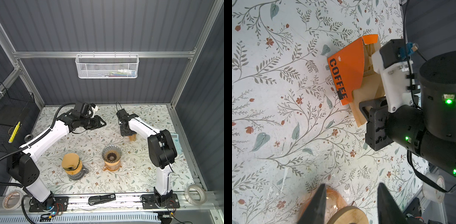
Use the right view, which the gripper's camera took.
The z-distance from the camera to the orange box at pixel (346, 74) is 31.1 centimetres.
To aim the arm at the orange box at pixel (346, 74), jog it 0.7 centimetres to the left and 1.1 centimetres up.
